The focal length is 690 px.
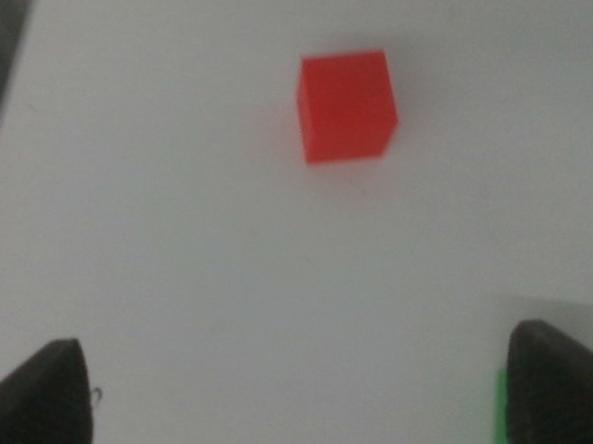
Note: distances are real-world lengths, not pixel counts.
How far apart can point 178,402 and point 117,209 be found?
0.120 meters

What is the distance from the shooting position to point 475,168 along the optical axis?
0.434 metres

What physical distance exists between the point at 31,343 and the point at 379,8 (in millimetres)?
312

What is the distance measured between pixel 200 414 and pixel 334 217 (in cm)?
13.8

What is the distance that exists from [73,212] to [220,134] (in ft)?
0.336

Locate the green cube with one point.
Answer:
[502, 415]

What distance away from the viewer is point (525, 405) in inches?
4.40

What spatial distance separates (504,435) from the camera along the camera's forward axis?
0.380m

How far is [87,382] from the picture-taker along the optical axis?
4.60 inches

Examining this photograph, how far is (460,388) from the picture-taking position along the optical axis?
38.8 centimetres

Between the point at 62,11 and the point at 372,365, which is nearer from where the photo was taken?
the point at 372,365

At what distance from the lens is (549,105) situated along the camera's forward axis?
0.453 meters

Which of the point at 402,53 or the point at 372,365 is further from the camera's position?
the point at 402,53

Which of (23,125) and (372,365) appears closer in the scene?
(372,365)

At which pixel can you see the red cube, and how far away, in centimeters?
(346, 106), 38.4 centimeters

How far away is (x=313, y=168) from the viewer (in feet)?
1.408

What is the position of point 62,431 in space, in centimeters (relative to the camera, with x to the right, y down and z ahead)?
(-3.5, 3.2, 10.5)

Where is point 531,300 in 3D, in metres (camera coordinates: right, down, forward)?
(0.137, 0.046, 0.407)

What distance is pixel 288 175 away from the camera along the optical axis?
42.7cm
